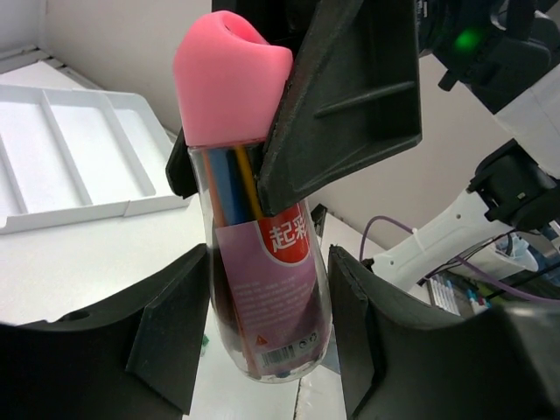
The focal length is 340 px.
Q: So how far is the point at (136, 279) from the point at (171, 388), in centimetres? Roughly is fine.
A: Roughly 45 centimetres in a straight line.
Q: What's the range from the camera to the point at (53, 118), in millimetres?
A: About 585 millimetres.
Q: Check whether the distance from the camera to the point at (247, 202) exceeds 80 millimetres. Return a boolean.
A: True
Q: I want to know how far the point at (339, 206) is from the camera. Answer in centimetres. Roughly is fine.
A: I'd estimate 88 centimetres.
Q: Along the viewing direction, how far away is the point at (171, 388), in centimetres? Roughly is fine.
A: 9 centimetres.
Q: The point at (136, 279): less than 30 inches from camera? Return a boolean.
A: True
